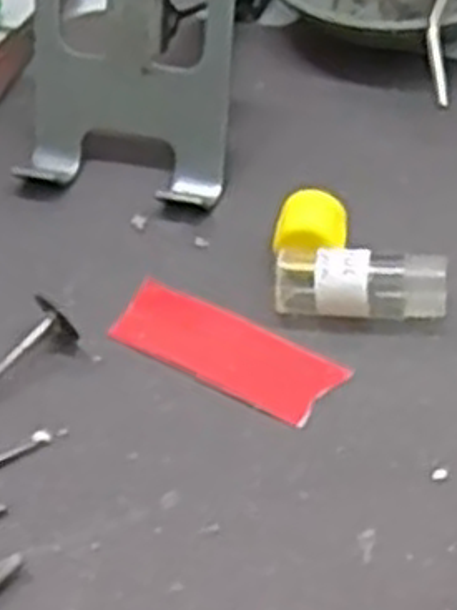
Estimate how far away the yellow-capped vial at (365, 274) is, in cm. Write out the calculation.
Opposite edges: (274, 258), (447, 259)
True size ≈ 4.5 cm
Size in pixels = √((447 − 274)² + (259 − 258)²) = 173 px
Focal length ≈ 1140 px
Distance from the camera = focal length × true size ÷ size in pixels = 1140 × 4.5 ÷ 173 = 29.7 cm
